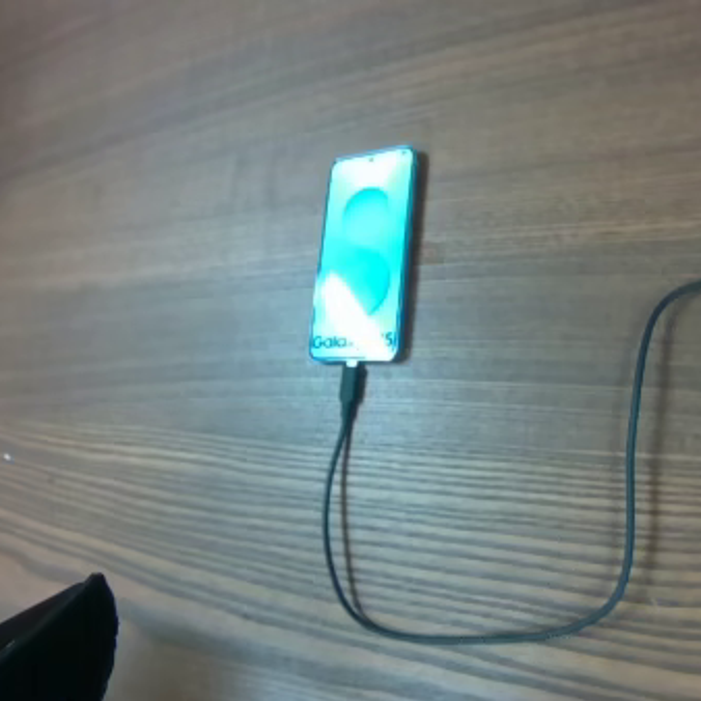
What would the phone measure tip to tip in mm? A rough figure will do. Number only. 144
